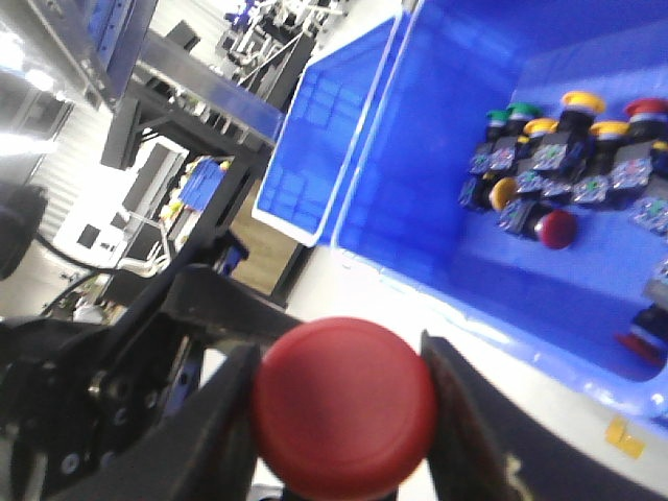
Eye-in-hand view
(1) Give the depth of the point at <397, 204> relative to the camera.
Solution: Roughly 61.8 centimetres
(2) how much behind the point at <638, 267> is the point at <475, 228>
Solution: Roughly 20.5 centimetres
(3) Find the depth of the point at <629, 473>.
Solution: Roughly 38.1 centimetres
